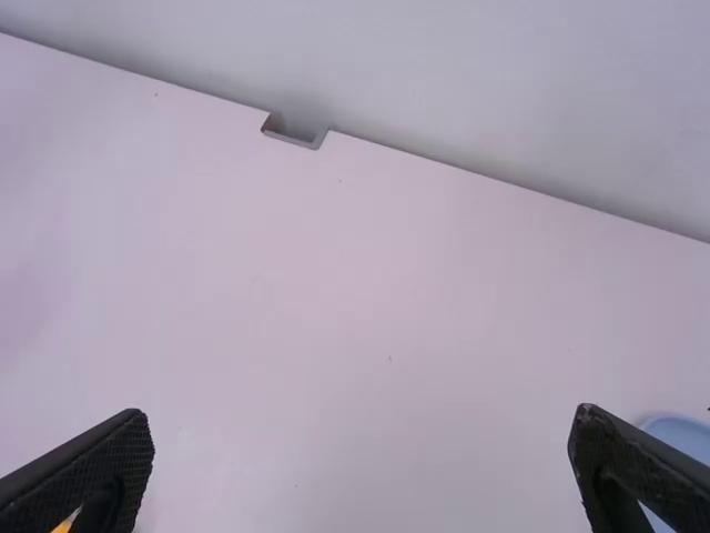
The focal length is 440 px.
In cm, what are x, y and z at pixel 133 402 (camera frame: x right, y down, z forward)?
(-16.3, 9.6, 31.6)

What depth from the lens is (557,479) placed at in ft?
1.004

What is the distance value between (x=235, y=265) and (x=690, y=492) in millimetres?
347

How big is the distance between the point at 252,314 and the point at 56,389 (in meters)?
0.151

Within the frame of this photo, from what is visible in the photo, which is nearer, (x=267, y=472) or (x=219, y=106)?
(x=267, y=472)

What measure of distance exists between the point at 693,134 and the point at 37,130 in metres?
0.600

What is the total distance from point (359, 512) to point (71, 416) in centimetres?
21.6

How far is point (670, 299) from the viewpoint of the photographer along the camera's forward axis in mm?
378

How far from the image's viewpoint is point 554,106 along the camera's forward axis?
370 mm

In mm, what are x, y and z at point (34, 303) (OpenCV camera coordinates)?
(-259, 26, 347)

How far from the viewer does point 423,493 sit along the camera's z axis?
0.298 meters

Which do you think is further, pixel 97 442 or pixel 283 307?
pixel 283 307

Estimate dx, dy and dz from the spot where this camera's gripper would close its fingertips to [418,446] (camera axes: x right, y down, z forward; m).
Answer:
(0.044, 0.091, 0.217)

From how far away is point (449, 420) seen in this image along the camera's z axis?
32.2 centimetres

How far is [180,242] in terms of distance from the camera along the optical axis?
0.379 m

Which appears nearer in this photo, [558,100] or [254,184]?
[558,100]

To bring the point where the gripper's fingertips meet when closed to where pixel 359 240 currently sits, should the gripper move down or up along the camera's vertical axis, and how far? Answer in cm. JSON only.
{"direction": "up", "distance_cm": 6.3}

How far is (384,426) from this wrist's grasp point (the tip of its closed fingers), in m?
0.237

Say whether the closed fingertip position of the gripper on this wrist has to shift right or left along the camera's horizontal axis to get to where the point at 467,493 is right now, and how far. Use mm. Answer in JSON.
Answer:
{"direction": "right", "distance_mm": 76}

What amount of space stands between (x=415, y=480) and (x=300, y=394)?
101 millimetres

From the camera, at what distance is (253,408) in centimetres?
31.9

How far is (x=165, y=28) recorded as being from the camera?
1.450 feet

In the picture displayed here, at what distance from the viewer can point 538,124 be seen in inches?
15.37

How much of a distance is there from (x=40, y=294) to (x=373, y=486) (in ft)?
0.994

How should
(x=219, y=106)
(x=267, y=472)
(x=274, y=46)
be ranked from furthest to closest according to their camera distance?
(x=219, y=106)
(x=274, y=46)
(x=267, y=472)

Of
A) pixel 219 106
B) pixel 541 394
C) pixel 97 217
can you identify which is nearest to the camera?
pixel 541 394

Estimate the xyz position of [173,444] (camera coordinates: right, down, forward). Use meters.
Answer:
(-0.129, 0.122, 0.305)
